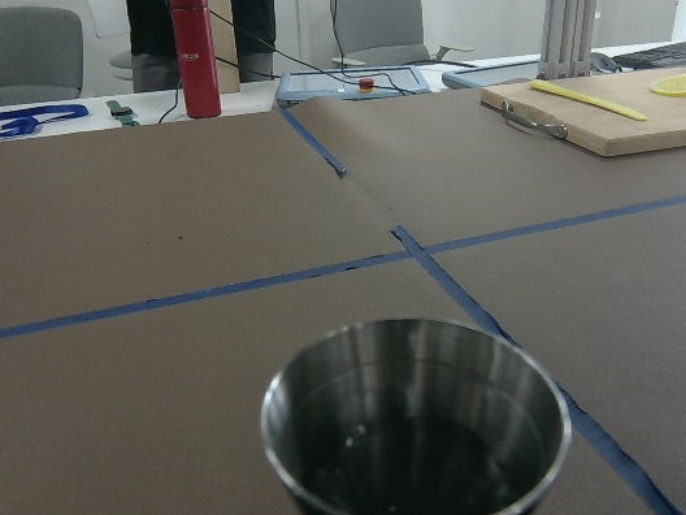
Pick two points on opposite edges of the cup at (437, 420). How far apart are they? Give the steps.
Real size ≈ 8.9 cm
Endpoints: (261, 420), (569, 420)
Apparent size = 569 − 261 = 308 px
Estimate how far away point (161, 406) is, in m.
0.270
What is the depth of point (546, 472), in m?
0.168
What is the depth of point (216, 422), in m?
0.260
